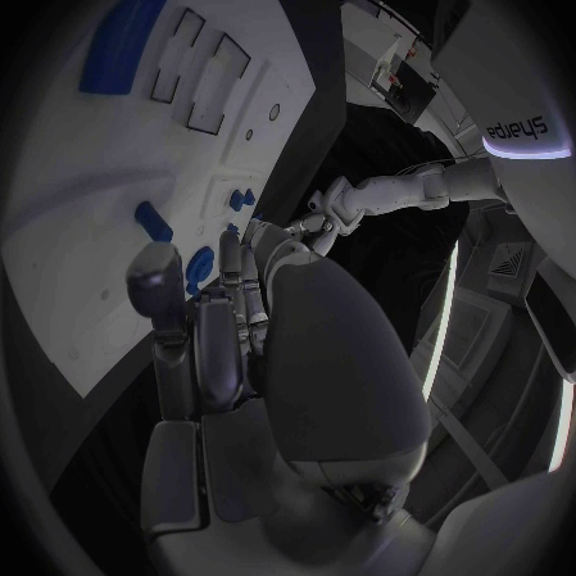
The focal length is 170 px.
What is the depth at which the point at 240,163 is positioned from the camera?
0.220 metres

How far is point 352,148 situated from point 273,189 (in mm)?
973

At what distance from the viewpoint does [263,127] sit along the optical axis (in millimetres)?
206

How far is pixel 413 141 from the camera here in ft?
3.396

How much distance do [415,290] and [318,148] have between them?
3.624ft

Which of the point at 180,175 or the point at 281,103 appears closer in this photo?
the point at 180,175

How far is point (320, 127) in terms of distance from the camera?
0.402 meters

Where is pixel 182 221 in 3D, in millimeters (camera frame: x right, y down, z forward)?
(-133, -68, 189)

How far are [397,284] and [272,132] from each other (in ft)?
3.824

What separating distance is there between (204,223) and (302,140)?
0.295 m

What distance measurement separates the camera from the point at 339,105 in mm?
400

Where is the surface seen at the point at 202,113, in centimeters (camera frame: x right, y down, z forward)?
(-7.1, -11.6, 10.5)

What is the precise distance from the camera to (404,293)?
108.0 cm

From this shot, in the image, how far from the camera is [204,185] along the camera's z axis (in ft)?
0.620

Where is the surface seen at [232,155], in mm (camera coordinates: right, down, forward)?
(-72, -138, 193)

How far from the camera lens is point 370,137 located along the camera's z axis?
1044 millimetres

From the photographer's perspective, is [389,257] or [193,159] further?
[389,257]

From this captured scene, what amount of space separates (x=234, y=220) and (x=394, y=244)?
1157 mm

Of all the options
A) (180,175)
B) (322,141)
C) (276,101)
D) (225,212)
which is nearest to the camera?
(180,175)

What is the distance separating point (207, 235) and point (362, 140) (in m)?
1.311

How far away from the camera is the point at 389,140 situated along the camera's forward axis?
41.10 inches

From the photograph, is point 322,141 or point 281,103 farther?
point 322,141

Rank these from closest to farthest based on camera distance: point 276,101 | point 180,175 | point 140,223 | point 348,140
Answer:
point 140,223 → point 180,175 → point 276,101 → point 348,140
